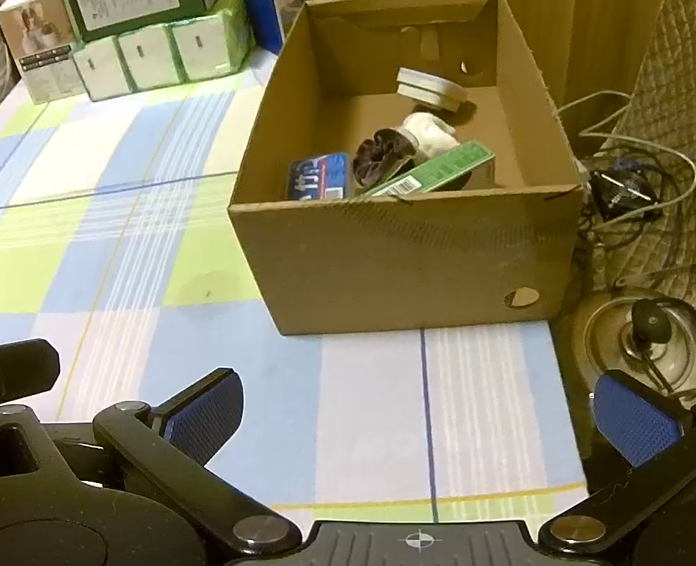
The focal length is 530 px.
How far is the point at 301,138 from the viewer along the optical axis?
50.5cm

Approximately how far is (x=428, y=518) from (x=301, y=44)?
17.67 inches

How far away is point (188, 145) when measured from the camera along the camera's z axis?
61.1 cm

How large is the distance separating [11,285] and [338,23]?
45.8 centimetres

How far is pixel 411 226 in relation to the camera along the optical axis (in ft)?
1.04

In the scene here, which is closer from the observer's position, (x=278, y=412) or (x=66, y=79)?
(x=278, y=412)

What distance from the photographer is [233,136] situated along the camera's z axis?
0.61 m

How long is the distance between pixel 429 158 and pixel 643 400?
1.267ft

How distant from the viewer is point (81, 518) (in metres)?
0.06

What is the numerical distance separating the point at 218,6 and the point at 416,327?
21.02 inches

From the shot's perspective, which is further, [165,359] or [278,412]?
[165,359]

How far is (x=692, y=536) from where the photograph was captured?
49mm

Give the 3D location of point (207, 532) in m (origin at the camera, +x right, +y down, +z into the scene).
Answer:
(-0.018, 0.031, 0.061)

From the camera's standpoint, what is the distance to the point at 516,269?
13.39 inches

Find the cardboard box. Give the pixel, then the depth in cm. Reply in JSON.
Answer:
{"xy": [413, 251], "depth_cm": 33.2}

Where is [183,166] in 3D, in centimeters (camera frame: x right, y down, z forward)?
(-19.0, -12.8, 58.6)

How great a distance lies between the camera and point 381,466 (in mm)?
337

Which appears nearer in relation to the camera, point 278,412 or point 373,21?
point 278,412
